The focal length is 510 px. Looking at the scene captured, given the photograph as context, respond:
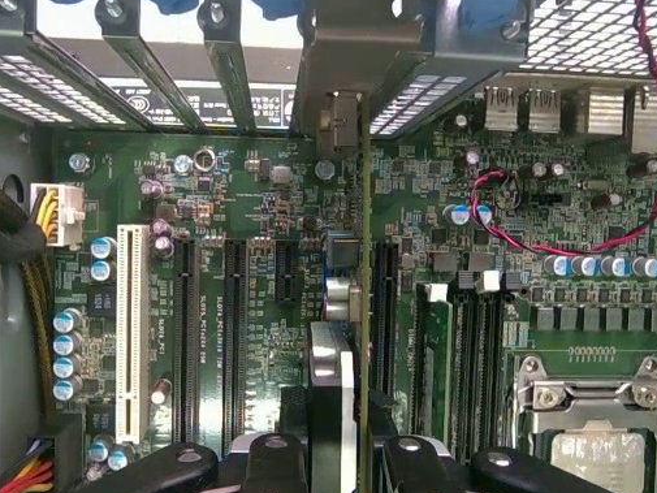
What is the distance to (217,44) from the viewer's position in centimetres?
10.7

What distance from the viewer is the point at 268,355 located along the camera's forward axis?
0.21 meters

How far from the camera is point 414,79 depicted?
0.409ft

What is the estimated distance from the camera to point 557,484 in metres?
0.09

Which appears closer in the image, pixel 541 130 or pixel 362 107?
pixel 362 107

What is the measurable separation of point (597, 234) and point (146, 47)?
0.660 ft

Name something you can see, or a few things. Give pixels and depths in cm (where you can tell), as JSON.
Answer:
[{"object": "red-black wire", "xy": [614, 243]}, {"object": "gpu", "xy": [332, 407]}, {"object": "processor socket", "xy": [599, 448], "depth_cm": 22.5}, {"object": "motherboard", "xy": [246, 185], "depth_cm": 21.1}]

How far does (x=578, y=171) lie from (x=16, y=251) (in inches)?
8.61

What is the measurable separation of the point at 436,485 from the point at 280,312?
0.439 ft

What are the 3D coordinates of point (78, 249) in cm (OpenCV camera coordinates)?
(-10.1, 0.1, 20.3)

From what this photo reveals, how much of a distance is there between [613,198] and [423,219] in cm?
8.0

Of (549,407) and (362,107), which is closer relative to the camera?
(362,107)

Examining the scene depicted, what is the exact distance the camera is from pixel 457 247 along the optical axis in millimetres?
221

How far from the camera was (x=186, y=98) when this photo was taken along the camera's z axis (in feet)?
0.51

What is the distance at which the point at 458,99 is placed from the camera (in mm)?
149

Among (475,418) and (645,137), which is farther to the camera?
(475,418)

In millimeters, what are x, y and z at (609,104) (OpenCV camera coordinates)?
(107, -54, 196)

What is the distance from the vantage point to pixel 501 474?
9.4 cm
